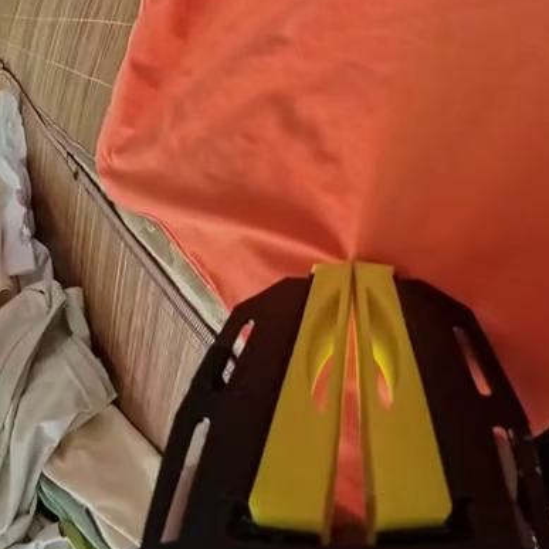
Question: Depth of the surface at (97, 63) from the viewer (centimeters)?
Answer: I'd estimate 44.9 centimeters.

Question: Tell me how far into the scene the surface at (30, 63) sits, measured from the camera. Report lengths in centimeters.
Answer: 68.2 centimeters, roughly.

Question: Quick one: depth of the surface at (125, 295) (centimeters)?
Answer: It's about 44.1 centimeters away.

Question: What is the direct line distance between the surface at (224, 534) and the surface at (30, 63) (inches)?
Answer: About 36.5 inches apart.

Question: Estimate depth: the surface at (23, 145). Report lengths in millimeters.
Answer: Around 676 millimeters.

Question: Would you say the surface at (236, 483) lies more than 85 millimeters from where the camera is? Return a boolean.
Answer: false

